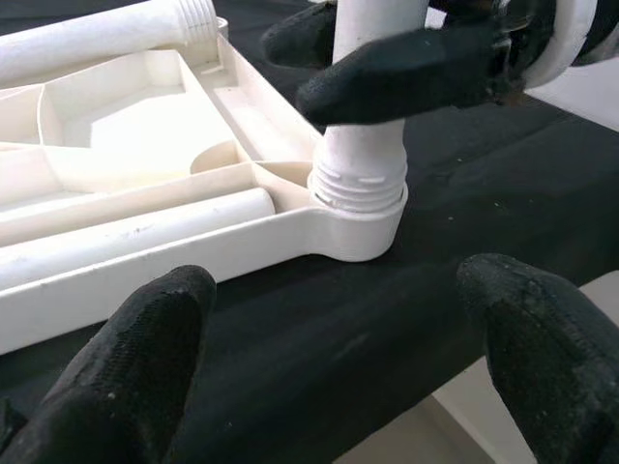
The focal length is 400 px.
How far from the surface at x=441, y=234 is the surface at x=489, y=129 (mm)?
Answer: ~163mm
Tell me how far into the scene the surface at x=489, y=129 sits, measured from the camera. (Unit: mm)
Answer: ~350mm
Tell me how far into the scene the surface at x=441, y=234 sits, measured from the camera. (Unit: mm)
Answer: ~243mm
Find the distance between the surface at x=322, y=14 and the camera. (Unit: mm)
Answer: ~162mm
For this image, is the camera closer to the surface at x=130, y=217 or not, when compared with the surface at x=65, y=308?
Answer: No
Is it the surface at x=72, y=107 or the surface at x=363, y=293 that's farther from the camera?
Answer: The surface at x=72, y=107
